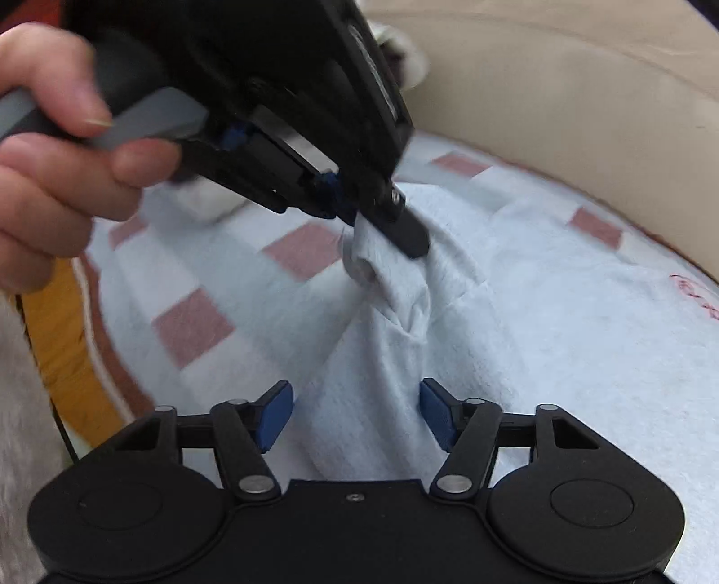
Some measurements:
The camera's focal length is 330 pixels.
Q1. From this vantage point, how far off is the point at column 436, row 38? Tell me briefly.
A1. Looks like 36.9 cm.

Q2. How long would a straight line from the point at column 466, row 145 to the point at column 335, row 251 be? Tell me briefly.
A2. Roughly 32.8 cm.

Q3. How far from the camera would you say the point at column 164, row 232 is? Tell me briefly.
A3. 34.4 cm or so.

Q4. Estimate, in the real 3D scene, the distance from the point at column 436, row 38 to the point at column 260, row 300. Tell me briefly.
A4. About 46.1 cm.

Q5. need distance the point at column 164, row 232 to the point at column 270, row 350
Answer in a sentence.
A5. I'd say 23.7 cm.

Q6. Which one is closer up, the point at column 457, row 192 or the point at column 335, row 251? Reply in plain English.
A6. The point at column 335, row 251, by the look of it.

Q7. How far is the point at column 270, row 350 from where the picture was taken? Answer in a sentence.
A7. It's 22.6 cm away.

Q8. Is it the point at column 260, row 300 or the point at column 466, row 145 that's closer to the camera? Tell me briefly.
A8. Looks like the point at column 260, row 300.

